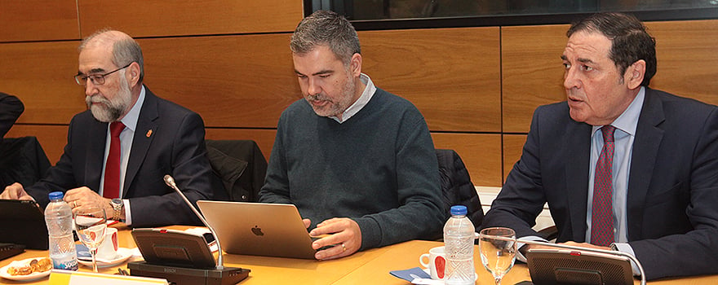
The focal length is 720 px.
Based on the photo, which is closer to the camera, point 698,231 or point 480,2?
point 698,231

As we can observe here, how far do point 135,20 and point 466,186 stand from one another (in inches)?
99.8

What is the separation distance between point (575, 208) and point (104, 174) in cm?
195

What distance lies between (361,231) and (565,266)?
0.74m

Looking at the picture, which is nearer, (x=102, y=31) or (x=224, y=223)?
(x=224, y=223)

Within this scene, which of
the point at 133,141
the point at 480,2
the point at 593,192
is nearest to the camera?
the point at 593,192

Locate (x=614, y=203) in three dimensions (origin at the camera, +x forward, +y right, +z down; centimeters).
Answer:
(232, 83, 20)

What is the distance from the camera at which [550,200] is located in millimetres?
2457

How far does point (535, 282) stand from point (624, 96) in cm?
86

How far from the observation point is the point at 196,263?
1932 mm

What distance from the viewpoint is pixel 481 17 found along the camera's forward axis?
3.60m

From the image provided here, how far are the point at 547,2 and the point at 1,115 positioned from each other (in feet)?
9.28

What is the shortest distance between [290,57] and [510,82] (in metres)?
1.24

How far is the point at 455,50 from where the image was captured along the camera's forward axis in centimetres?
368

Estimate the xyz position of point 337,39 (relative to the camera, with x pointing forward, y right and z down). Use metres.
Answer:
(2.56, -0.08, -0.37)

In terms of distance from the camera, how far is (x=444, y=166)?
9.10 ft

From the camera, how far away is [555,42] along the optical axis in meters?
3.46

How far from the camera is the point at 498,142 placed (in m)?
3.68

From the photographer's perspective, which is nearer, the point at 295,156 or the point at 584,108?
the point at 584,108

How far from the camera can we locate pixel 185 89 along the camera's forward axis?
4328mm

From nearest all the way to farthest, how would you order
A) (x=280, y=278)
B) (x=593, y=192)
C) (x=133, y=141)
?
(x=280, y=278) → (x=593, y=192) → (x=133, y=141)

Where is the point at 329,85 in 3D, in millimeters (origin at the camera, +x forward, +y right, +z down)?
(2566, -107, -203)

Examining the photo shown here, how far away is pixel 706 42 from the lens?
3.19 metres
